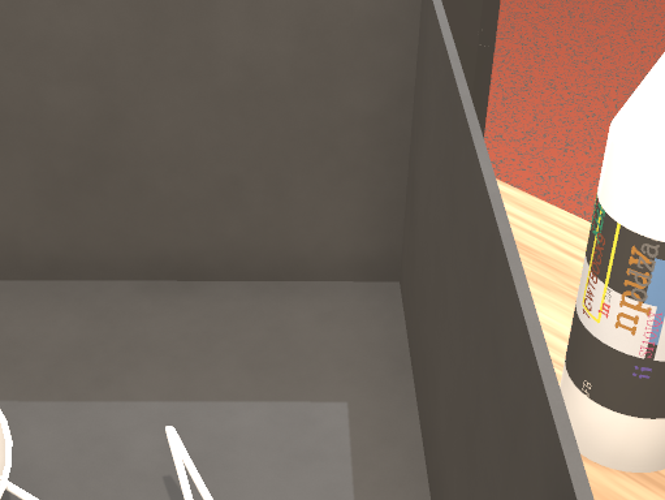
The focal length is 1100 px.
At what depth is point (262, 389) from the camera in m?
0.65

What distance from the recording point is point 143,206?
2.280ft

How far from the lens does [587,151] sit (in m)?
2.56

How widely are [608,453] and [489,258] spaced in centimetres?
23.2

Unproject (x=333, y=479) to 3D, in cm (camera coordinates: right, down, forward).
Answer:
(0.1, 12.3, 58.9)

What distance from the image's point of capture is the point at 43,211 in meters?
0.69

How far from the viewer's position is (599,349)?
0.57m

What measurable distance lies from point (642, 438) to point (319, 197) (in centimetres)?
24.2

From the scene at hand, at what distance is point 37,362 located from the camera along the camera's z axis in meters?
0.66

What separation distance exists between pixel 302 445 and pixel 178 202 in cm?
18.2

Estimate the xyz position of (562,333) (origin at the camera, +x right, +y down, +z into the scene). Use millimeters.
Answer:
(146, 53, 701)

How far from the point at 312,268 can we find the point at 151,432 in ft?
0.56

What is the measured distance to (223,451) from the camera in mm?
604

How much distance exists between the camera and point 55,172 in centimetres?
67.8

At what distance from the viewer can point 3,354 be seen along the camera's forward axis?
663 mm

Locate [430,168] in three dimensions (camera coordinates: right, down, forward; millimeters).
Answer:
(52, -43, 585)
